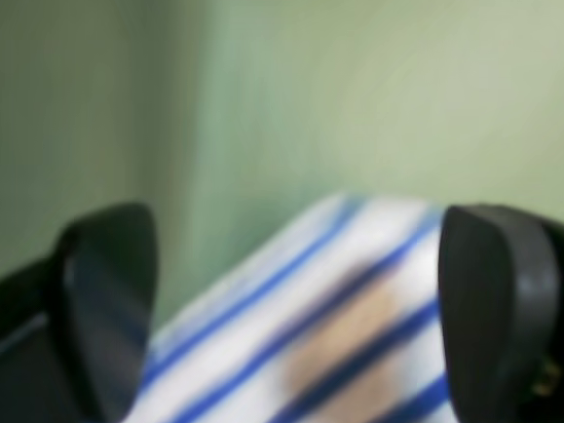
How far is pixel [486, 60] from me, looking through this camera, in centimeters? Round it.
~17 cm
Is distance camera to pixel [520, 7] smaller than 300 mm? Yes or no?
yes
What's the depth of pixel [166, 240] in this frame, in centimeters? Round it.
~14 cm
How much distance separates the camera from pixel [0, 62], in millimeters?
~144 mm
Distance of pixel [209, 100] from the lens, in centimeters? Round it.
~15 cm
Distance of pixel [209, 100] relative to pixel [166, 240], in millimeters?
~40 mm
